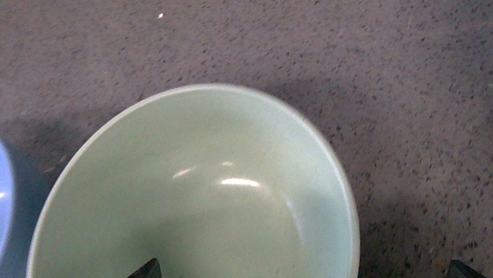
Query: Is the gap between the gripper fingertips and the blue bowl at (17,188) at most 10 cm, measured in a straight line? True or false?
Result: False.
Query: Compared with the blue bowl at (17,188), is the green bowl at (209,179) on the right or the left in the picture?
Result: right
Query: Assess: does a 5.2 cm forward motion of the gripper take the fingertips past the green bowl at (209,179)? True or false?
Result: False.
